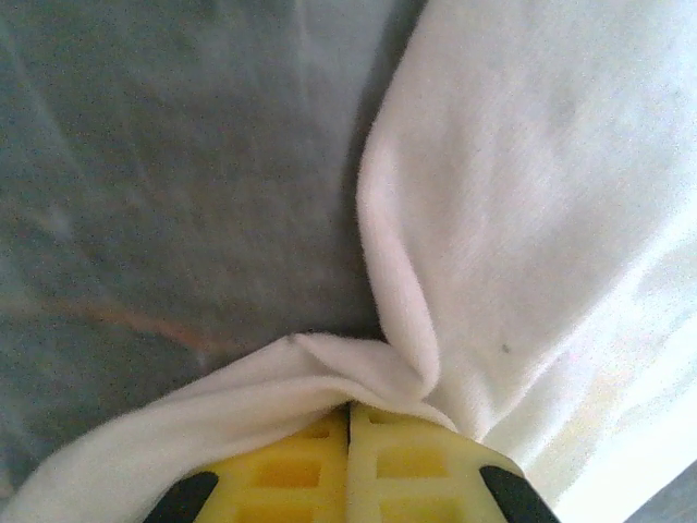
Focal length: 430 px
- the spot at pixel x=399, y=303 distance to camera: 75mm
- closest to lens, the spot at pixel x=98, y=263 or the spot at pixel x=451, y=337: the spot at pixel x=98, y=263
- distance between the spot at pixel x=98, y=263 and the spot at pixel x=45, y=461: 43mm
